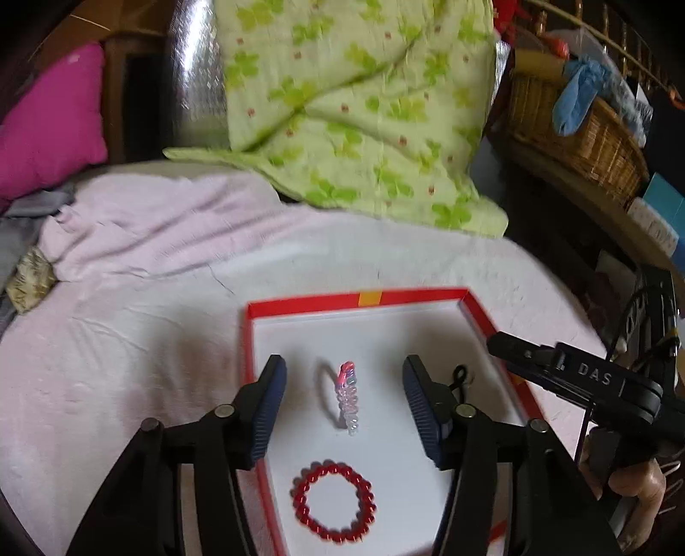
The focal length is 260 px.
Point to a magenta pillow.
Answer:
[46, 124]

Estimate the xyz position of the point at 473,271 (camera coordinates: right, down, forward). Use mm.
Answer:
(223, -38, 408)

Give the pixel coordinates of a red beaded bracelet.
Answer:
(334,501)

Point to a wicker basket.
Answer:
[582, 132]

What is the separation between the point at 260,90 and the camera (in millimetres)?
469

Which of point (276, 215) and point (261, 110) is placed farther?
point (261, 110)

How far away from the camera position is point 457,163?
2.074ft

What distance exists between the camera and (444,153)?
595 mm

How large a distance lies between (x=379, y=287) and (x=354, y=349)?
0.368 feet

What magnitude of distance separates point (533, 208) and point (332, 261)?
92.5cm

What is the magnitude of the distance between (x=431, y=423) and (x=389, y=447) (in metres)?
0.131

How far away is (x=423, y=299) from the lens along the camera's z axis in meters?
0.299

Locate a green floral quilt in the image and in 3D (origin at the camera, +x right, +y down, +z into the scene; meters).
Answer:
[355, 102], at (0.031, -0.470, 0.520)

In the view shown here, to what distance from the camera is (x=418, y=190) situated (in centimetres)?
56.8

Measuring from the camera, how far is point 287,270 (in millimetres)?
335

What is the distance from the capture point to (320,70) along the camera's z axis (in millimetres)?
447

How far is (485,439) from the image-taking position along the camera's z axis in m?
0.061

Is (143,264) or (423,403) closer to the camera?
(423,403)

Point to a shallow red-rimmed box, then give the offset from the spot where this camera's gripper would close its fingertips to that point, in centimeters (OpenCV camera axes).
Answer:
(428, 294), offset (10.1, -3.3, 16.6)

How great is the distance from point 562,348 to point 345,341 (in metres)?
0.190

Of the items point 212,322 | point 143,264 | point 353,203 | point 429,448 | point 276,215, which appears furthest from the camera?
point 353,203

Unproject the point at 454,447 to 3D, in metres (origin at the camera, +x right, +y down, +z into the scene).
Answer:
(0.035, 0.048, 0.067)
